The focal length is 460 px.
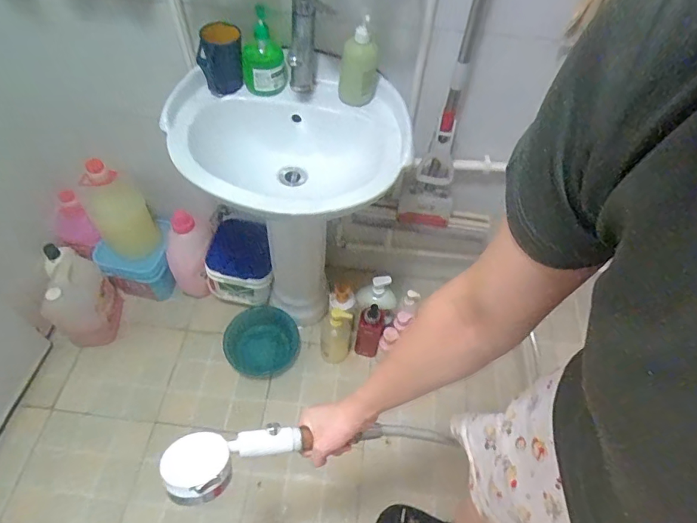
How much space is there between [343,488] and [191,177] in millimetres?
881

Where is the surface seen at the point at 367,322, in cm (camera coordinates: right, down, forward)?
(5.5, 17.3, 129.8)

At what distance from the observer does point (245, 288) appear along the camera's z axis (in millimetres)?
1404

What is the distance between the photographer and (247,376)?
1.367 meters

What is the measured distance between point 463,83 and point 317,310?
2.522 ft

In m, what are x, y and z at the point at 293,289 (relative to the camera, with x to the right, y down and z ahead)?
(-0.160, 0.080, 1.332)

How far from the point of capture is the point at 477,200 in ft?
4.066

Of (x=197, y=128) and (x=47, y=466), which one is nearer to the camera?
(x=197, y=128)

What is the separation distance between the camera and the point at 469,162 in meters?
1.158

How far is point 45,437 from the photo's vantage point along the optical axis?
1.231m

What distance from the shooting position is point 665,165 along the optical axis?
1.079 ft

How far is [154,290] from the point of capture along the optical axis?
1422mm

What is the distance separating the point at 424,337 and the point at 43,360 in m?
1.297

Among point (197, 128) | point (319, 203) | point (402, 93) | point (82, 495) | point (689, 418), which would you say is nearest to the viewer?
point (689, 418)

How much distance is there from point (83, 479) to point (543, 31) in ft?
5.042

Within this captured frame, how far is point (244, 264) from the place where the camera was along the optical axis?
132.2cm

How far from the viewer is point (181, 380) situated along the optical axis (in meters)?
1.342

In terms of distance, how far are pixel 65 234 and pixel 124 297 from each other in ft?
0.814

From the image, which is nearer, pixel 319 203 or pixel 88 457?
pixel 319 203

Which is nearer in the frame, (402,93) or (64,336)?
(402,93)

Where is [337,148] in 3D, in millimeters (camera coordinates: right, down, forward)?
(-24, -250, 1017)

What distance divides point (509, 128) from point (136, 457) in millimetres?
1277

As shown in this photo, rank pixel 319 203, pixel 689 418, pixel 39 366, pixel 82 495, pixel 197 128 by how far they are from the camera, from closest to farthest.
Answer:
pixel 689 418 → pixel 319 203 → pixel 197 128 → pixel 82 495 → pixel 39 366
